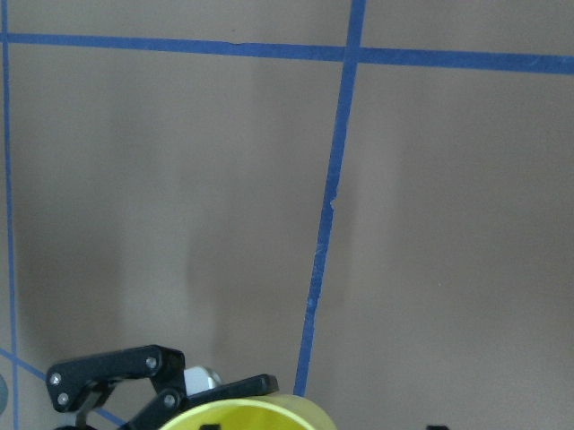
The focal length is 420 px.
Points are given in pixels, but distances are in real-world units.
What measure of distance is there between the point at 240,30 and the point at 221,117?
68 millimetres

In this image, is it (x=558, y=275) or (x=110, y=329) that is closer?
(x=558, y=275)

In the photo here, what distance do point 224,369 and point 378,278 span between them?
0.172 meters

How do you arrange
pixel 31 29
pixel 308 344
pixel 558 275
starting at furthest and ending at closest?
pixel 31 29, pixel 308 344, pixel 558 275

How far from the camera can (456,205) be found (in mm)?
268

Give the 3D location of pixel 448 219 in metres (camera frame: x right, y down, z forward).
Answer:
(0.107, 0.003, 0.272)

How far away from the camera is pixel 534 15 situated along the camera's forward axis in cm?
23.6

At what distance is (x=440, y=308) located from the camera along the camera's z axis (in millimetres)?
282

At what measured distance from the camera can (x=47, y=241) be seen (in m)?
0.469

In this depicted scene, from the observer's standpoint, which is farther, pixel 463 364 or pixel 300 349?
pixel 300 349

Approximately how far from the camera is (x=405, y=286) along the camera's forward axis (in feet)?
0.954

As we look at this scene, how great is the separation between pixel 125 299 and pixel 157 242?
0.080 meters

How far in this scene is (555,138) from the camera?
239mm

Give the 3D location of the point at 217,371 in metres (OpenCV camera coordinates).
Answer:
(-0.062, 0.144, 0.380)

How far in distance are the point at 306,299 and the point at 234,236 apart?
0.080 metres

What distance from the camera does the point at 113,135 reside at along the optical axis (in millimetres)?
400

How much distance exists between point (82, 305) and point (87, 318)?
16mm

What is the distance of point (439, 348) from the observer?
286 mm

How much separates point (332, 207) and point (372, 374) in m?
0.129

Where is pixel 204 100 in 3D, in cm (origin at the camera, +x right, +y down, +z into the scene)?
(-6.7, -9.5, 34.6)

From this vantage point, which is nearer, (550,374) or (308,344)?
(550,374)

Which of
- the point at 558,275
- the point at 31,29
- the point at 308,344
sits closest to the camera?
the point at 558,275

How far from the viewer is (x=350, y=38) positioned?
285 millimetres
